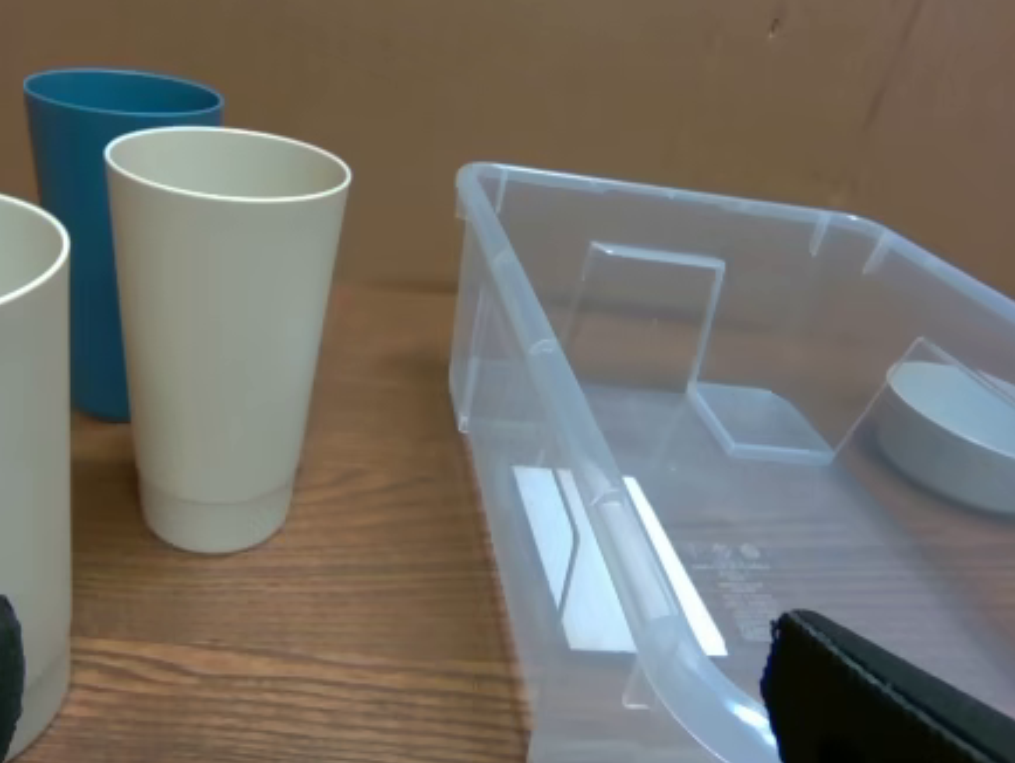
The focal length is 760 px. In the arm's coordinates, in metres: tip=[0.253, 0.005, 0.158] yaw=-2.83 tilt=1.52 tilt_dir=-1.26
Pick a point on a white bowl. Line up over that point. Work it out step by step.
White bowl: pixel (1002, 457)
Going straight down, the gripper lands: below the image
Error right in the image ≈ 0.321 m
Error up in the image ≈ 0.244 m
Image right, in the arm's axes = (cos(yaw), sin(yaw)) = (cos(-2.83), sin(-2.83)) = (-0.952, -0.307)
Image up, in the arm's axes = (-sin(yaw), cos(yaw)) = (0.307, -0.952)
Move = error right · image right + error up · image up = 0.321 · (-0.952, -0.307) + 0.244 · (0.307, -0.952) = (-0.231, -0.331) m
New position = tip + move = (0.253, 0.005) + (-0.231, -0.331) = (0.022, -0.326) m
Distance to move = √((-0.231)² + (-0.331)²) = 0.404 m
Lined up before the move (within 0.02 m)? 0.404 ≥ 0.02, so no
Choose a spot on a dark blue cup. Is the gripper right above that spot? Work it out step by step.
Dark blue cup: pixel (94, 118)
Going straight down, the gripper lands: below the image
Error right in the image ≈ -0.129 m
Error up in the image ≈ 0.257 m
Image right, in the arm's axes = (cos(yaw), sin(yaw)) = (cos(-2.83), sin(-2.83)) = (-0.952, -0.307)
Image up, in the arm's axes = (-sin(yaw), cos(yaw)) = (0.307, -0.952)
Move = error right · image right + error up · image up = -0.129 · (-0.952, -0.307) + 0.257 · (0.307, -0.952) = (0.202, -0.205) m
New position = tip + move = (0.253, 0.005) + (0.202, -0.205) = (0.455, -0.200) m
Distance to move = √(0.202² + (-0.205)²) = 0.288 m
Lined up (within 0.02 m)? 0.288 ≥ 0.02, so no
